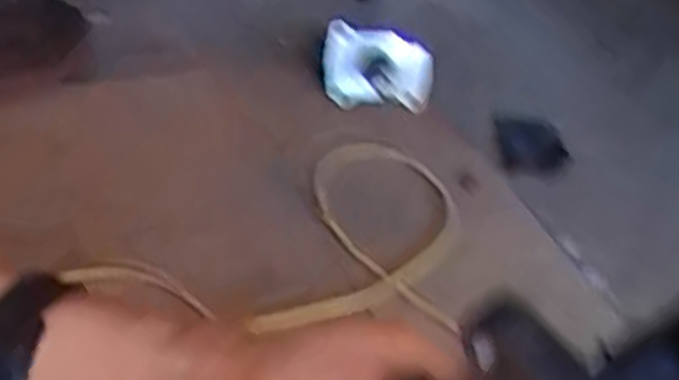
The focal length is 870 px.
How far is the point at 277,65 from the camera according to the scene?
1.236 meters

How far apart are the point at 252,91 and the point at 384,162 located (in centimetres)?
27.0

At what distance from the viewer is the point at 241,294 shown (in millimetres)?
983

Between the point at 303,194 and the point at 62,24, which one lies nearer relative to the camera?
the point at 303,194

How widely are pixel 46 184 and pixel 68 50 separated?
0.632 feet

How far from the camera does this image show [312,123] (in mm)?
1127

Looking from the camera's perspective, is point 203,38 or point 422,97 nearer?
point 422,97

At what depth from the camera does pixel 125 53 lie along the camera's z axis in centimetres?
130.4

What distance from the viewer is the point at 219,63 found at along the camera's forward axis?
4.161 ft

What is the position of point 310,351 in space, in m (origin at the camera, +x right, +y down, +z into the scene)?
(-0.012, 0.065, 0.348)

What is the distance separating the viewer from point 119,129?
1.144m

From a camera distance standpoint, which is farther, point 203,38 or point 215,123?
point 203,38

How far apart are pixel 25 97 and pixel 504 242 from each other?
65.3cm

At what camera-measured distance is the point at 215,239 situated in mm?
1046

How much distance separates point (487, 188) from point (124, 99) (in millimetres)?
496

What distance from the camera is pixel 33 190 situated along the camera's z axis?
1.114 metres

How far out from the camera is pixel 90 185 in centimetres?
111.4

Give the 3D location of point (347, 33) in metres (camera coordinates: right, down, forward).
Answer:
(0.010, -0.202, 1.119)

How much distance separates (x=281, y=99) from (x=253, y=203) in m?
0.186

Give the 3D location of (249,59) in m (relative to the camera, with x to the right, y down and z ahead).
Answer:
(-0.131, -0.190, 1.261)

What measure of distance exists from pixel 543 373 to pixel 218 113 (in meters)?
0.996

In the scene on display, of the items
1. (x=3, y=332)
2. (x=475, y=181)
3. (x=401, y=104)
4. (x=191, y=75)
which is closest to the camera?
(x=3, y=332)

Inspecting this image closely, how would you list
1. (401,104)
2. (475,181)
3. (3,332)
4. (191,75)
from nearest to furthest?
(3,332) < (475,181) < (401,104) < (191,75)
